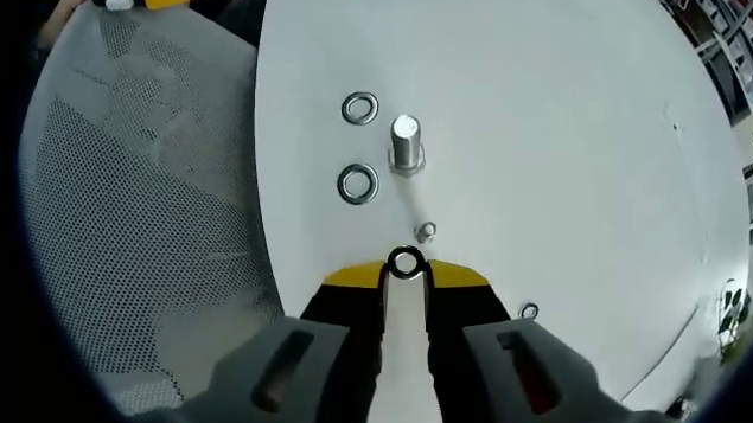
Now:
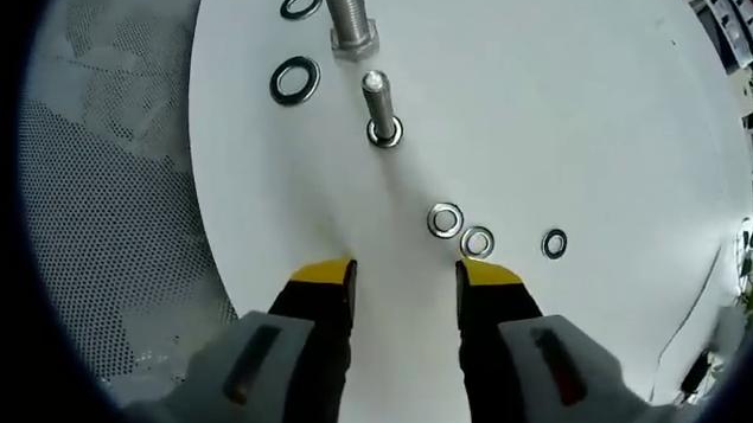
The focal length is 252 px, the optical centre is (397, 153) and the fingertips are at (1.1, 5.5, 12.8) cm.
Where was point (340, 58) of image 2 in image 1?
[396, 173]
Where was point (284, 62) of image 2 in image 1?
[347, 166]
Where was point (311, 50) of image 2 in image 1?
[370, 160]
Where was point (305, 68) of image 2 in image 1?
[366, 174]
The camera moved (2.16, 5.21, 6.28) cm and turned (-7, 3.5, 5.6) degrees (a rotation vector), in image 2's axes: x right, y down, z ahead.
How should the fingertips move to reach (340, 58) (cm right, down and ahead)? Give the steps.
Same point in image 1: (396, 173)
Lens distortion: too large to triangulate
Estimated depth ≈ 15.0 cm
Right of the camera ≈ -3.6 cm
Down from the camera ≈ -6.0 cm
From the fingertips = (right, down, depth) − fingertips = (-3.6, -6.0, 15.0) − (1.1, 5.5, 12.8) = (-4.7, -11.5, 2.2) cm
If I closed now, would that point be between the fingertips? no
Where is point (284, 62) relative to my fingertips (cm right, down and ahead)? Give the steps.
Same point in image 1: (347, 166)
Lens distortion: too large to triangulate
Estimated depth ≈ 15.2 cm
Right of the camera ≈ -7.8 cm
Down from the camera ≈ -6.3 cm
From the fingertips = (right, down, depth) − fingertips = (-7.8, -6.3, 15.2) − (1.1, 5.5, 12.8) = (-8.9, -11.8, 2.4) cm
If I closed now, would that point be between the fingertips? no
